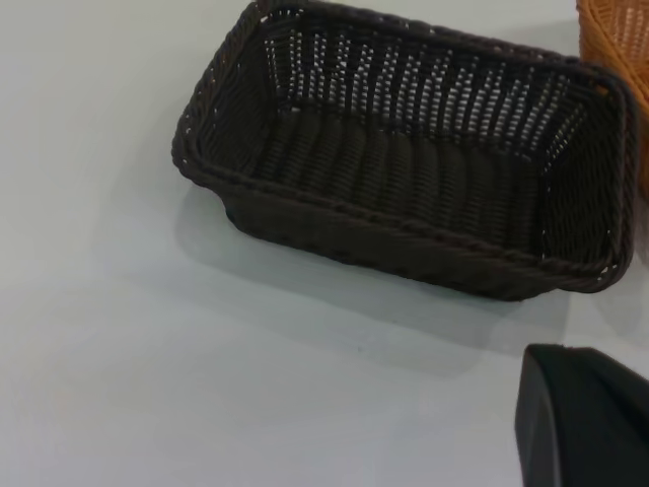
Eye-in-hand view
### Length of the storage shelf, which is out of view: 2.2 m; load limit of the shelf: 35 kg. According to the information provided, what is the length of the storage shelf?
The storage shelf is 2.2 m long.

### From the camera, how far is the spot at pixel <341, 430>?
42.2 cm

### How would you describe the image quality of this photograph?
The image is adequately lit but somewhat soft, with limited fine detail.

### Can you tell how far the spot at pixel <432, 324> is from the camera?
47.3 cm

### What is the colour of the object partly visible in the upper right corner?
Orange-brown

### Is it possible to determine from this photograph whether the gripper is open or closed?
No, it cannot be determined.

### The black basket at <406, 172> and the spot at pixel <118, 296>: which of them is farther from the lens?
the black basket at <406, 172>

